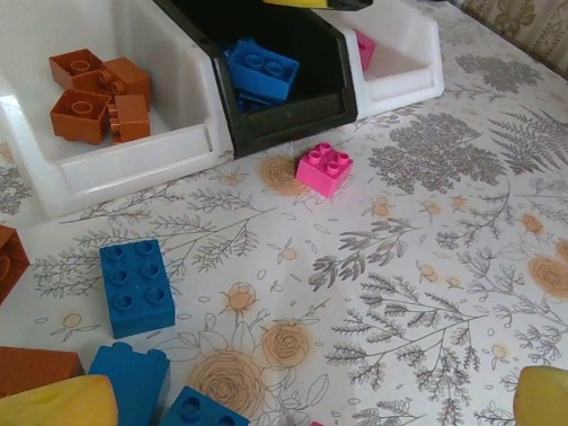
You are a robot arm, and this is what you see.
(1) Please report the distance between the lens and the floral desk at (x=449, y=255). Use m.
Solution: 0.319 m
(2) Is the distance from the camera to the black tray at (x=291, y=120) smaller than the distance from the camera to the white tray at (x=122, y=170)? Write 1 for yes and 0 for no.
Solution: 0
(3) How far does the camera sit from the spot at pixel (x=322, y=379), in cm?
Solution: 23.7 cm
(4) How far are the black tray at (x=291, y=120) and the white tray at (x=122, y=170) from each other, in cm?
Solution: 12.9 cm
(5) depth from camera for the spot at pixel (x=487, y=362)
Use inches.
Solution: 10.3 in
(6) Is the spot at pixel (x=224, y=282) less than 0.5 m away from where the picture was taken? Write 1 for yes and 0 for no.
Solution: 1
